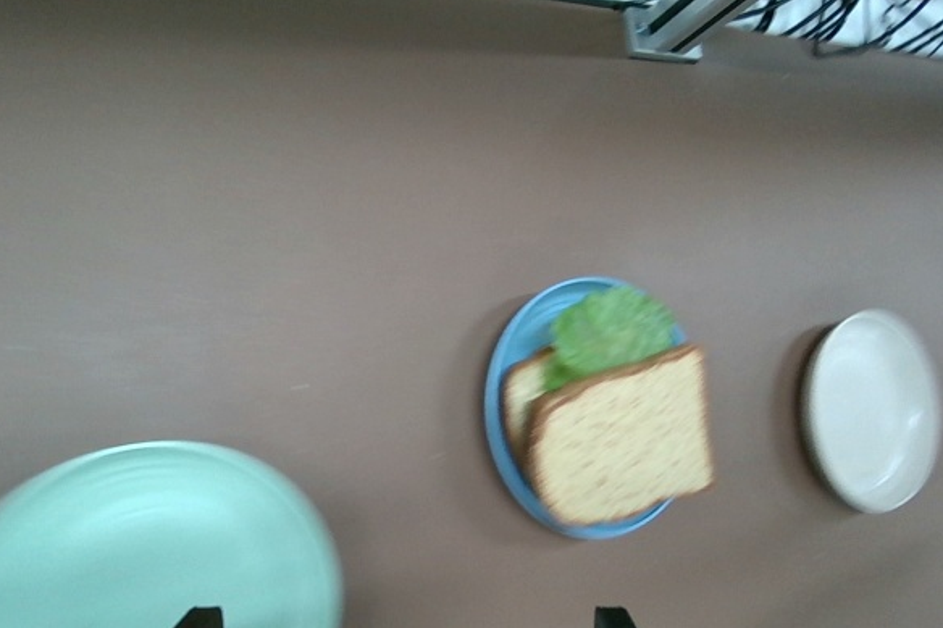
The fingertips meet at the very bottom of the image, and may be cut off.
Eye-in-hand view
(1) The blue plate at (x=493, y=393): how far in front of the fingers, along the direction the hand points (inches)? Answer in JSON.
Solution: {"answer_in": 11.8}
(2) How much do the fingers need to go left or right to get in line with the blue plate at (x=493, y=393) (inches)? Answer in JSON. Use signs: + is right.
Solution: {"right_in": 1.6}
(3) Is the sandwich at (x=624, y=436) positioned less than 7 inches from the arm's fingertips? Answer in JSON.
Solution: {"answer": false}
